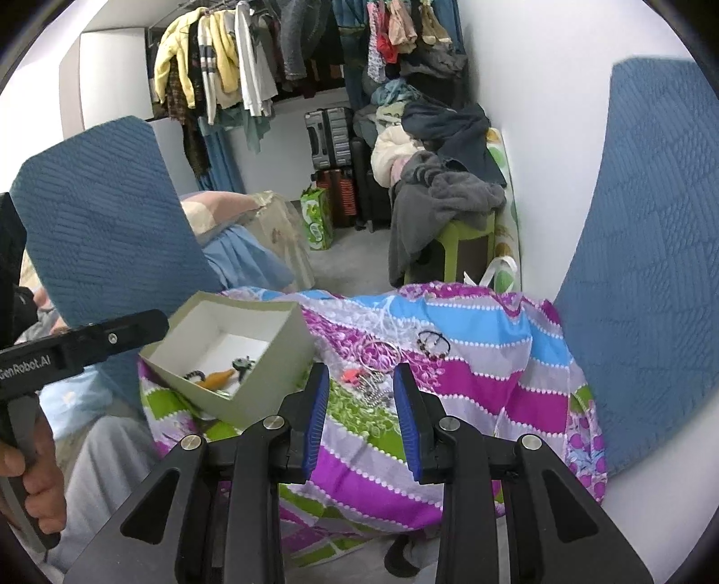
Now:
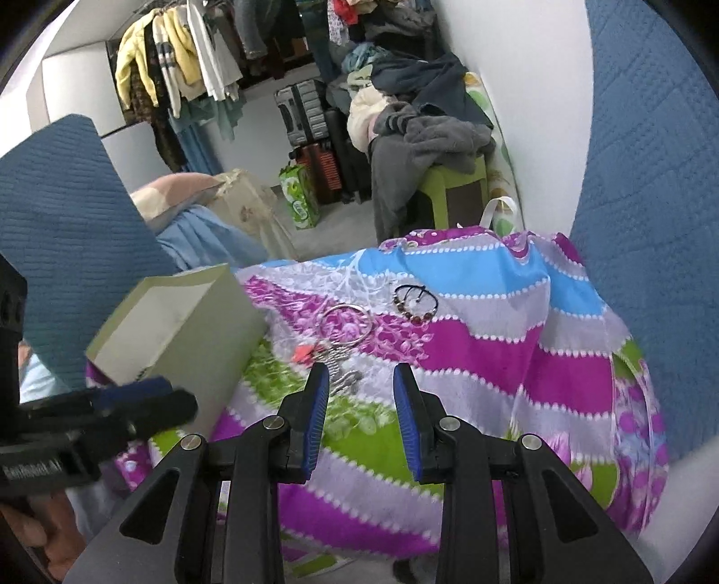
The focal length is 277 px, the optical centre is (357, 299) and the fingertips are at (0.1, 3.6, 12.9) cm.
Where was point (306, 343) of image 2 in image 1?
[351, 368]
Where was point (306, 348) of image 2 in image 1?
[352, 371]
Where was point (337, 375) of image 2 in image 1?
[376, 393]
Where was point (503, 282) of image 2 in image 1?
[499, 337]
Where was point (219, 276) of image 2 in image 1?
[292, 309]
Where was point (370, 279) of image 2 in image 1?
[398, 322]
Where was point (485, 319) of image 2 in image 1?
[482, 362]
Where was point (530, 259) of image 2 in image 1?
[520, 322]
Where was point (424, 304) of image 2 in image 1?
[439, 346]
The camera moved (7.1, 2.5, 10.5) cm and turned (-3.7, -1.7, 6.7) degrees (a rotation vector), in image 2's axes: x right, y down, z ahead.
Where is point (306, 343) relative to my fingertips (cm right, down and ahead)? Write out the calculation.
In image 1: (351, 368)
Lens distortion: small
Without the rotation = (351, 368) rotated by (3.7, 1.7, -6.7) degrees = (366, 349)
Parallax in x = 366 - 306 = 60 px
Pixels from centre = 366 - 357 = 9 px
Depth = (focal length × move right - pixels from centre × move ahead) / parallax = (277 × 7.1 - 9 × 10.5) / 60 = (1966.7 - 94.5) / 60 = 1872.2 / 60 = 31.2 cm
Right of the camera = (x - centre x) × depth / focal length = (306 - 357) × 31.2 / 277 = -5.7 cm
Down from the camera = (y - centre y) × depth / focal length = (343 - 299) × 31.2 / 277 = 5.0 cm
Offset = (right, down, depth) - fingertips = (-5.7, 5.0, 31.2) - (0.1, 3.6, 12.9) = (-5.8, 1.4, 18.3) cm
Between the fingers? no
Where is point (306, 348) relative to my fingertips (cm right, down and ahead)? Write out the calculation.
In image 1: (352, 371)
Lens distortion: small
Without the rotation = (352, 371) rotated by (3.7, 1.7, -6.7) degrees = (367, 352)
Parallax in x = 367 - 306 = 61 px
Pixels from centre = 367 - 357 = 10 px
Depth = (focal length × move right - pixels from centre × move ahead) / parallax = (277 × 7.1 - 10 × 10.5) / 61 = (1966.7 - 105) / 61 = 1861.7 / 61 = 30.5 cm
Right of the camera = (x - centre x) × depth / focal length = (306 - 357) × 30.5 / 277 = -5.6 cm
Down from the camera = (y - centre y) × depth / focal length = (348 - 299) × 30.5 / 277 = 5.4 cm
Offset = (right, down, depth) - fingertips = (-5.6, 5.4, 30.5) - (0.1, 3.6, 12.9) = (-5.7, 1.8, 17.6) cm
Between the fingers? no
